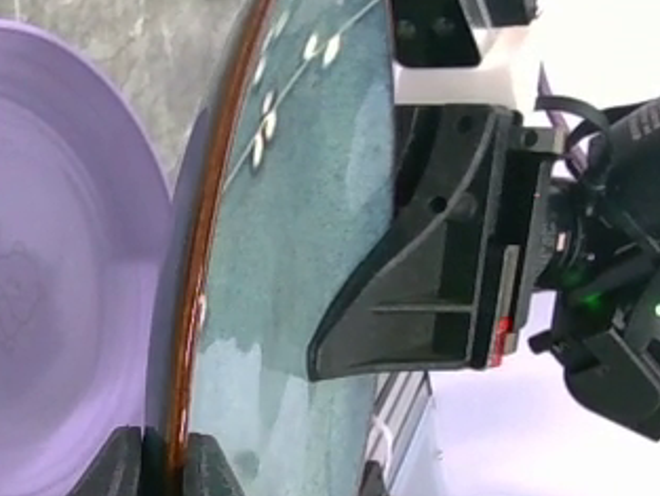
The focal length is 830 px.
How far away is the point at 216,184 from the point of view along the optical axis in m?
0.125

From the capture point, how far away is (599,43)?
0.718 metres

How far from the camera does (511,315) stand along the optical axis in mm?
338

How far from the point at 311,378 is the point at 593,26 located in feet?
1.741

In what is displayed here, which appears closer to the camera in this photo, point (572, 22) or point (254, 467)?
point (254, 467)

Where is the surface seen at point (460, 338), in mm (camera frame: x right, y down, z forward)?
(50, 36, 333)

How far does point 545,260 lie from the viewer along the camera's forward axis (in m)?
0.371

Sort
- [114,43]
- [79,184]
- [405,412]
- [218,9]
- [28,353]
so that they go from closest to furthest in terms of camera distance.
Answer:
[28,353] < [79,184] < [114,43] < [218,9] < [405,412]

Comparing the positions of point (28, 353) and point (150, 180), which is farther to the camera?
point (150, 180)

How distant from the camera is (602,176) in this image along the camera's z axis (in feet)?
1.258

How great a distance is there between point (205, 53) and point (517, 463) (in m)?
0.590

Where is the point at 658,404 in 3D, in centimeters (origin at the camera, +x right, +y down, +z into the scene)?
(15.6, 7.6, 41.5)

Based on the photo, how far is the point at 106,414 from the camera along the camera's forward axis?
1.217ft

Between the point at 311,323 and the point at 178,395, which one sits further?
the point at 311,323

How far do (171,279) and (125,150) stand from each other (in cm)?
27.3

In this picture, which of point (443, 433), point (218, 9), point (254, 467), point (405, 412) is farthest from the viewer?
point (443, 433)

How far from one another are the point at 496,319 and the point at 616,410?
0.128 meters

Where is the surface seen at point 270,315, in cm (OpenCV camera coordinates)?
(-1.7, 1.9, 23.7)

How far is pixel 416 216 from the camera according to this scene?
12.48 inches

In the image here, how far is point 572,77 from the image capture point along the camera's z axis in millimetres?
734

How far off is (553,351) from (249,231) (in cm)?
25.4

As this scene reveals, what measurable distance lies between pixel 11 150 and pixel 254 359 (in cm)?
16.8

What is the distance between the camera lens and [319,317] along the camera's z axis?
28.2 cm
